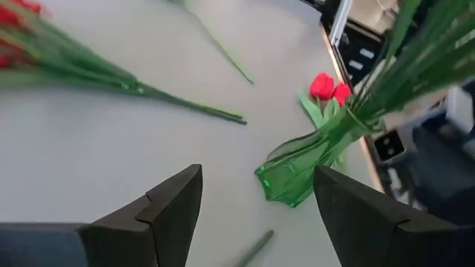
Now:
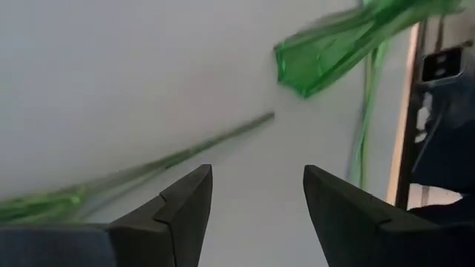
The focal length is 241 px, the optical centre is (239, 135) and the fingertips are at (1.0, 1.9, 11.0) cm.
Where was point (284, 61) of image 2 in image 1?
[266, 180]
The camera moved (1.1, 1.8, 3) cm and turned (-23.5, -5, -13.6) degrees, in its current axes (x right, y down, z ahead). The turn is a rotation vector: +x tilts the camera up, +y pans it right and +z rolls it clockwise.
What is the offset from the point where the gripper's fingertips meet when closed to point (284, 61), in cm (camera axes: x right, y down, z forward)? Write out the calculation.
Match in image 1: (266, 180)
Lens distortion: small
With the camera's turn undone = (266, 180) rotated by (23.5, 5, 13.6) degrees = (288, 88)
Parallax in y = 88 - 61 = 27 px
Pixels from centre = 88 - 135 = -47 px
Depth = (focal length × move down - pixels from centre × move ahead) / parallax = (241 × 1.8 - (-47) × 3) / 27 = (433.8 - (-141)) / 27 = 574.8 / 27 = 21.3 cm
Right of the camera = (x - centre x) × depth / focal length = (284 - 239) × 21.3 / 241 = 4.0 cm
Down from the camera = (y - centre y) × depth / focal length = (61 - 135) × 21.3 / 241 = -6.5 cm
From the fingertips = (right, down, depth) - fingertips = (4.0, -6.5, 21.3) - (1.0, 1.9, 11.0) = (3.0, -8.4, 10.3) cm
Between the fingers? no
